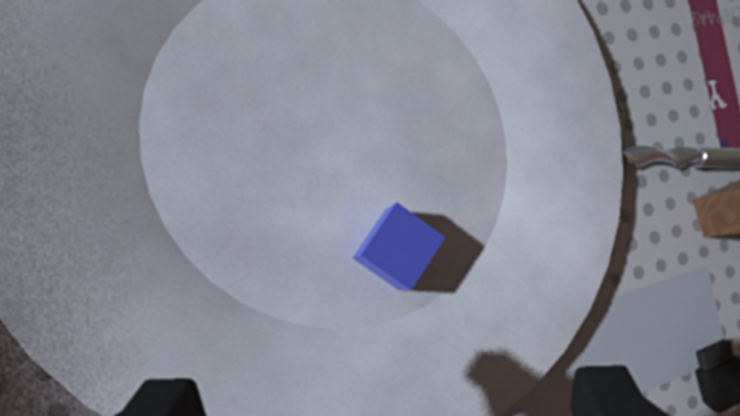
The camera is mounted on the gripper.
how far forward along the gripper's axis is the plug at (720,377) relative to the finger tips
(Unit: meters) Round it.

About 0.11 meters.

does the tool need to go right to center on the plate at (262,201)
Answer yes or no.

no

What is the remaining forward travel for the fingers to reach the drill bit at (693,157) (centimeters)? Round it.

About 17 centimeters along the axis.

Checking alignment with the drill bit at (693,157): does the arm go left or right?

Right!

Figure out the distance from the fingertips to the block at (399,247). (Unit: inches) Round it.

Around 3 inches, I'd say.

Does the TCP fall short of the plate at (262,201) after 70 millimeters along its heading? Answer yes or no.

yes

